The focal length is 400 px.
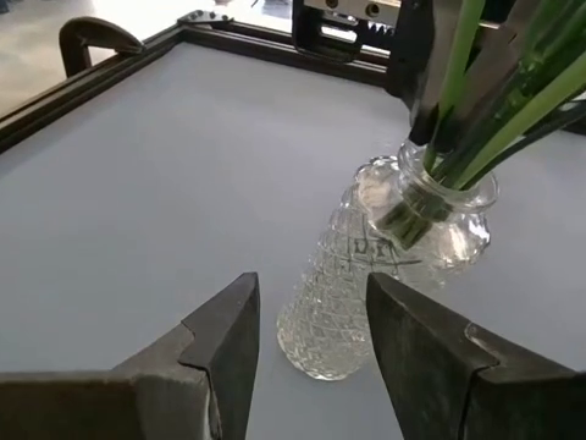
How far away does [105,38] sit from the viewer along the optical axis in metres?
0.43

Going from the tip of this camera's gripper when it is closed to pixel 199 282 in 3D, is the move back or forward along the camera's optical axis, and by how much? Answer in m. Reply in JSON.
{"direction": "forward", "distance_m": 0.136}

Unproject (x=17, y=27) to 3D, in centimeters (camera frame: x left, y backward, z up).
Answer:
(174.5, -241.8, 121.9)

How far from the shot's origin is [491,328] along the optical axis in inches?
9.76

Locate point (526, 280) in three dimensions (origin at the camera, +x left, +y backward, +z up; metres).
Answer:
(-0.163, -0.281, -0.042)

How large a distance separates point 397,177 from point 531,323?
0.20 m

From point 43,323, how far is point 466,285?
0.866ft

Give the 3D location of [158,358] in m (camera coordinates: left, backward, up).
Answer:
(0.021, -0.061, -0.022)

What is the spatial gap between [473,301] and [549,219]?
0.434ft

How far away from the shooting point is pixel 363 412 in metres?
0.20

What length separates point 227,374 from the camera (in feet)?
0.22

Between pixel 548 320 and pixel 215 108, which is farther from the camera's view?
pixel 215 108

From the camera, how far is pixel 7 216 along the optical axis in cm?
26.5

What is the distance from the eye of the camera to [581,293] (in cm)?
27.8

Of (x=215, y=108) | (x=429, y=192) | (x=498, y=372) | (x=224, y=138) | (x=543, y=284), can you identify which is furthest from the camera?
(x=215, y=108)

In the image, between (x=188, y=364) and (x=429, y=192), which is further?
(x=429, y=192)

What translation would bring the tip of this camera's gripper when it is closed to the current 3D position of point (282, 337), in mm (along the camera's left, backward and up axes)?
(12, -108, -45)

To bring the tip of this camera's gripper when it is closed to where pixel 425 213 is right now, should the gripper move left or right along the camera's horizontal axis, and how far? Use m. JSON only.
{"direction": "right", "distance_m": 0.030}

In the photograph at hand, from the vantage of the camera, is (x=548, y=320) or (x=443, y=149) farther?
(x=548, y=320)

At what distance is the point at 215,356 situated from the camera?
6.2cm

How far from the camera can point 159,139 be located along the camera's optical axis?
35.3 cm

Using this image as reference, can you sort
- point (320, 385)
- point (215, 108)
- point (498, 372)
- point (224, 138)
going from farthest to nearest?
point (215, 108)
point (224, 138)
point (320, 385)
point (498, 372)

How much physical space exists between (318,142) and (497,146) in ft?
0.95

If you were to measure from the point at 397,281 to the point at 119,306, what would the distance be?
18.3 cm

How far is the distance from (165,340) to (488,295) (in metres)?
0.25

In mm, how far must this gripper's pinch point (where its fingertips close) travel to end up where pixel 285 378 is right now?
117

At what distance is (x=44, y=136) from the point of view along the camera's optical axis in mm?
337
